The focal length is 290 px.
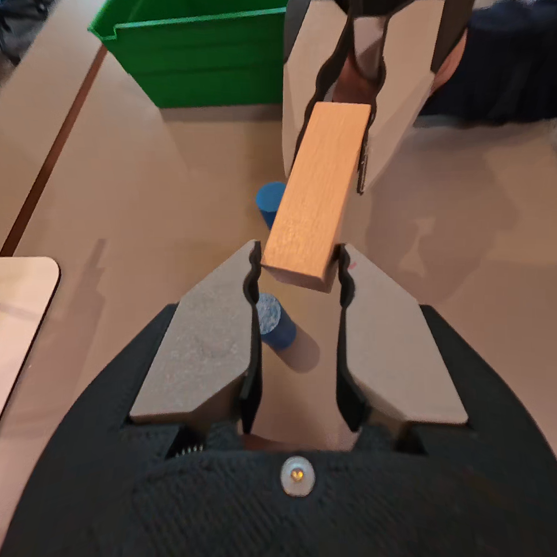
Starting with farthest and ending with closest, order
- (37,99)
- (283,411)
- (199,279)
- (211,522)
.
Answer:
1. (37,99)
2. (199,279)
3. (283,411)
4. (211,522)

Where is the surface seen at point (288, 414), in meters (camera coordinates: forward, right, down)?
(0.230, 0.009, 0.104)

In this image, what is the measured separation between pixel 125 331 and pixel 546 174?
0.421 m

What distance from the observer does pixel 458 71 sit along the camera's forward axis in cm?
24.5

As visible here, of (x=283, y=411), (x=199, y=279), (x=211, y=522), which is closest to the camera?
(x=211, y=522)

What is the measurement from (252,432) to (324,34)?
0.867ft

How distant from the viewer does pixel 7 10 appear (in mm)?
2207

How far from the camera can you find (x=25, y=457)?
26.6 cm

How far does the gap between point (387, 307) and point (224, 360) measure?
0.051 meters

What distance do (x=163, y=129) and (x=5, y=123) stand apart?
10.98 inches

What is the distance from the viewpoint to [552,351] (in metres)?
0.202

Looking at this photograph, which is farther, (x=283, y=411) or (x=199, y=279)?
(x=199, y=279)

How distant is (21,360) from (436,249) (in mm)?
399

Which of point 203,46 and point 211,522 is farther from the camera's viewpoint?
point 203,46

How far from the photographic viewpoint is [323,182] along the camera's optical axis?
134 millimetres

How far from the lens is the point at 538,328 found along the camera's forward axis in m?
0.210

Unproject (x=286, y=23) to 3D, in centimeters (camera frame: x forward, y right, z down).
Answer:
(16.1, 0.5, -14.2)

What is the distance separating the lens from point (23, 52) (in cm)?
222.8

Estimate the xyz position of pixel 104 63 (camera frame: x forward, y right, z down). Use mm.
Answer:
(488, -276, -346)

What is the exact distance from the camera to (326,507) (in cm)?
4.7

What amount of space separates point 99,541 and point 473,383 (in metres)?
0.076

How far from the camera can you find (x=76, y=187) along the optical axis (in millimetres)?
386

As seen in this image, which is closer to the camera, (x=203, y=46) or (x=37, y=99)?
(x=203, y=46)
